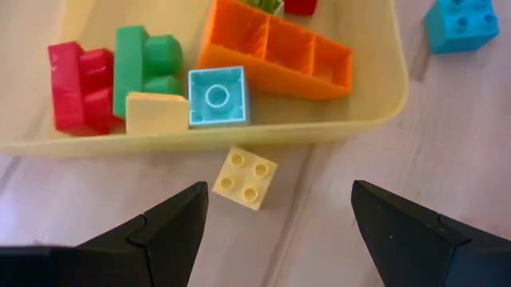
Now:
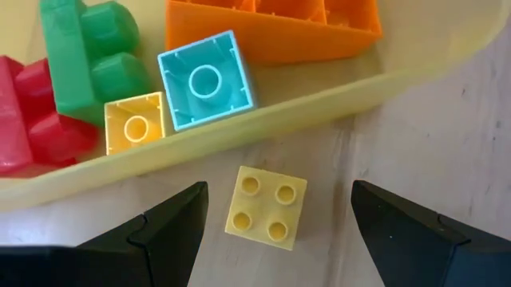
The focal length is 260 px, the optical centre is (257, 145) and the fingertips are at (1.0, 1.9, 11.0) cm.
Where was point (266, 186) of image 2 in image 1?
[247, 163]
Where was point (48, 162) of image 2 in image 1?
[92, 125]
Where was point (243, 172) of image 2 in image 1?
[233, 150]
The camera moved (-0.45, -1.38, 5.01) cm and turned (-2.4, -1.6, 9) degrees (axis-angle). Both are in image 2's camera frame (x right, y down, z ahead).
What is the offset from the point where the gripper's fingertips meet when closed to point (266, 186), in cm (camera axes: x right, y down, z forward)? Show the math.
In image 1: (247, 163)
Lens distortion: small
Without the rotation = (247, 163) rotated by (2.4, 1.6, -9) degrees = (256, 153)
Shift in y = 153 - 186 = -33 px
Pixels from centre = 153 - 145 = 8 px
Depth = (focal length × move down - pixels from centre × move ahead) / shift = (260 × (-1.38) - 8 × 5.01) / (-33) = (-358.8 - 40.08) / (-33) = -398.88 / (-33) = 12.1 cm
Right of the camera = (x - centre x) × depth / focal length = (266 - 257) × 12.1 / 260 = 0.4 cm
Down from the camera = (y - centre y) × depth / focal length = (186 - 145) × 12.1 / 260 = 1.9 cm
Offset = (right, down, depth) - fingertips = (0.4, 1.9, 12.1) - (1.0, 1.9, 11.0) = (-0.6, 0.0, 1.1) cm
Between the fingers? maybe
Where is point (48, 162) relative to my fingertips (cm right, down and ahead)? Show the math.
In image 1: (92, 125)
Lens distortion: small
Without the rotation = (92, 125) rotated by (2.4, 1.6, -9) degrees = (100, 140)
Shift in x = 100 - 48 = 52 px
Pixels from centre = 100 - 257 = -157 px
Depth = (focal length × move right - pixels from centre × move ahead) / shift = (260 × (-0.45) - (-157) × 5.01) / 52 = (-117 - (-786.57)) / 52 = 669.57 / 52 = 12.9 cm
Right of the camera ≈ -10.6 cm
Down from the camera ≈ 0.8 cm
Offset = (right, down, depth) - fingertips = (-10.6, 0.8, 12.9) - (1.0, 1.9, 11.0) = (-11.6, -1.1, 1.9) cm
Between the fingers? no
